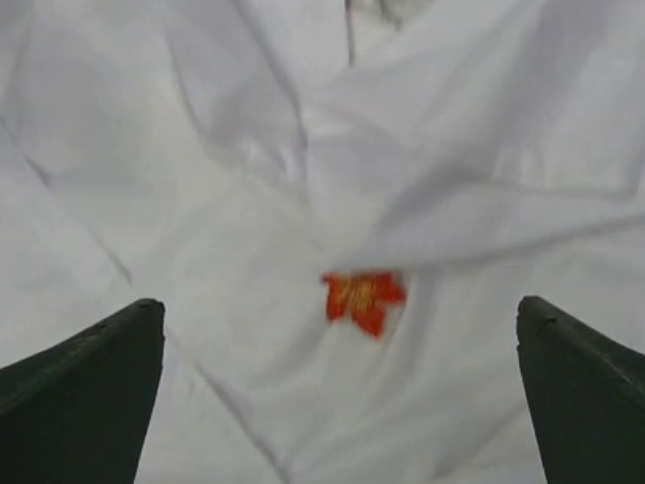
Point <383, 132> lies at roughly 353 mm from the camera.
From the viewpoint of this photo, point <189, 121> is 369 mm away.
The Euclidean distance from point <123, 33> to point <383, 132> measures 195 mm.
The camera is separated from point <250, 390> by 356 mm.
